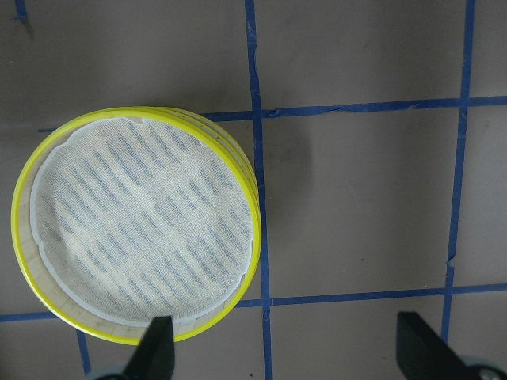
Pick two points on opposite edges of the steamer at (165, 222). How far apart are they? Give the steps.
True span ≈ 23.0 cm
Edge pixels: (12, 235), (260, 215)
Span in the image = √((260 − 12)² + (235 − 215)²) = 249 px
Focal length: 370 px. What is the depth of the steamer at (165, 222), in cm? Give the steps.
Depth = focal length × true span / span in the image = 370 × 23.0 / 249 = 34.2 cm
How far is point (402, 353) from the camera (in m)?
0.141
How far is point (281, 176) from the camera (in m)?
0.436
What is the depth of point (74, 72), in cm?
40.3
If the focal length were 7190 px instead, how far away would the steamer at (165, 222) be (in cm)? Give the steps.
Depth = focal length × true span / span in the image = 7190 × 23.0 / 249 = 664.1 cm
